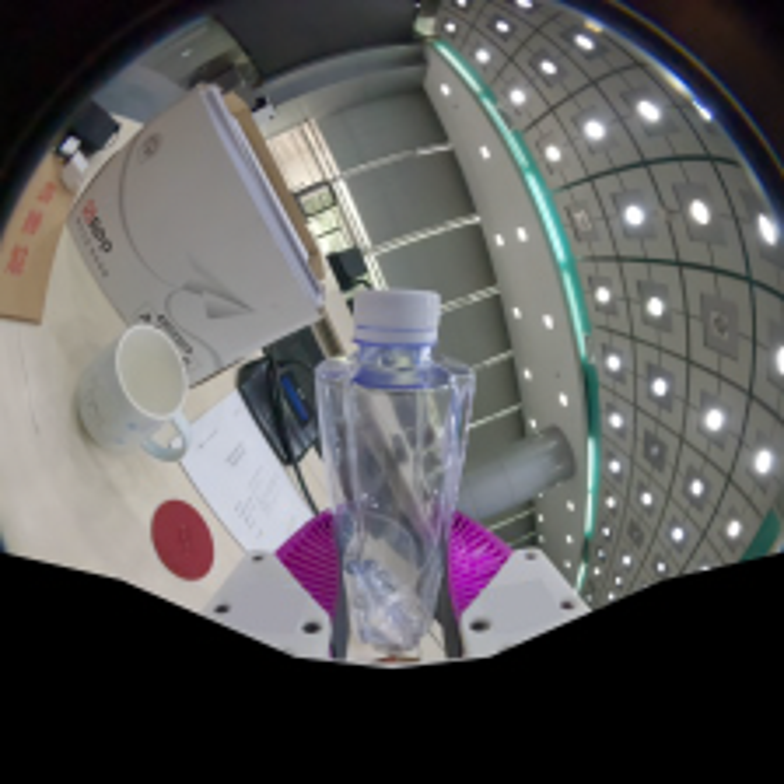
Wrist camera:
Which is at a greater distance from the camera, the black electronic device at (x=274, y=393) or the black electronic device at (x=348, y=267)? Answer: The black electronic device at (x=348, y=267)
